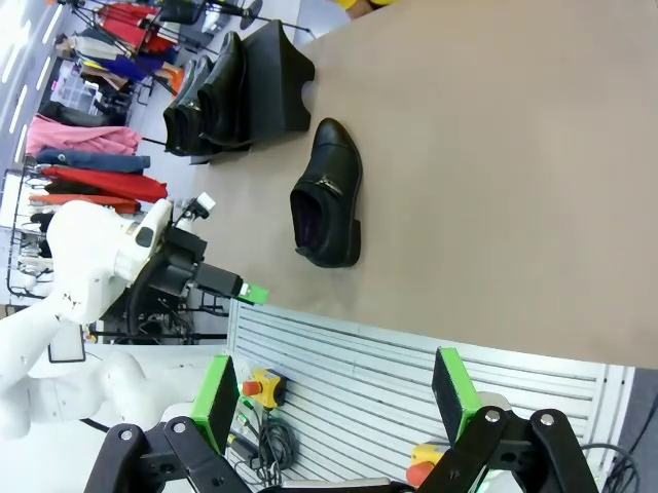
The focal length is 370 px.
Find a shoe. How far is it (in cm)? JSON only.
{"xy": [323, 197], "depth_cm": 56.5}
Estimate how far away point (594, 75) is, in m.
0.353
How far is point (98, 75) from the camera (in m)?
4.165
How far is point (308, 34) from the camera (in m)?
2.321
